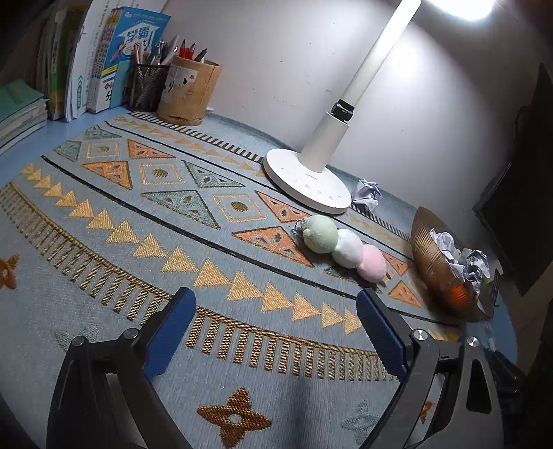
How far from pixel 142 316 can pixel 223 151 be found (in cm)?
26.1

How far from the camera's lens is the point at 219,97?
13.94 inches

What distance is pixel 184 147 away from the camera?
0.876 feet

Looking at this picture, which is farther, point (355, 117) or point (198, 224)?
point (355, 117)

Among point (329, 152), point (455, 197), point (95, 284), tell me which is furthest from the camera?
point (455, 197)

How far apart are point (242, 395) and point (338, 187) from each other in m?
0.328

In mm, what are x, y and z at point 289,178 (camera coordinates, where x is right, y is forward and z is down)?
(21, 288, -73)

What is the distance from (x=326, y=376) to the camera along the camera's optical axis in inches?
5.09

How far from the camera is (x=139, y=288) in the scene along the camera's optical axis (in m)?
0.119

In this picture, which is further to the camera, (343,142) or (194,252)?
(343,142)

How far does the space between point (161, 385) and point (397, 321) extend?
0.128 meters

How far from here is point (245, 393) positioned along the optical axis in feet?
0.333

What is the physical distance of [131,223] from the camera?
150mm

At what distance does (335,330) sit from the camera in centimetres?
16.4

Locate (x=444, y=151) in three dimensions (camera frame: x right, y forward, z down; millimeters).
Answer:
(387, 340, -180)

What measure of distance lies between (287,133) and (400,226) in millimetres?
312

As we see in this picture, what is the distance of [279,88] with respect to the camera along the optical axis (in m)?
0.334
